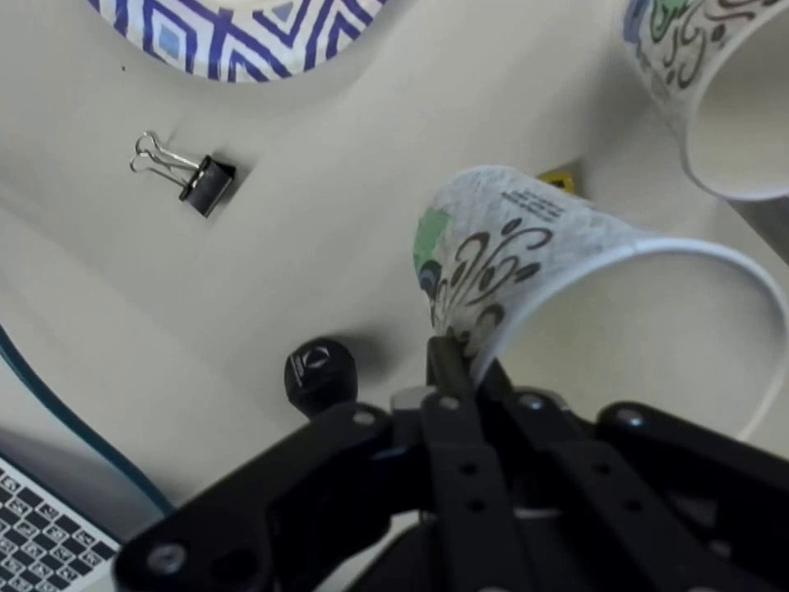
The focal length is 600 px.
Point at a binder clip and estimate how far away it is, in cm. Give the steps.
Position in the image: (204, 178)
Edge pixels: (138, 140), (223, 194)
Apparent size = √((223 - 138)² + (194 - 140)²) = 101 px
Physical size ≈ 5.6 cm
Distance from the camera = focal length · physical size / apparent size = 600 · 5.6 / 101 = 33.3 cm
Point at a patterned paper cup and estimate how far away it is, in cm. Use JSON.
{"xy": [620, 313], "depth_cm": 19.9}
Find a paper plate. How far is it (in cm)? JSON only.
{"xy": [247, 43], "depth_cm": 28.2}
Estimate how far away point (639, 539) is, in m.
0.080
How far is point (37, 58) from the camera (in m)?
0.308
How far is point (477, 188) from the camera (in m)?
0.209
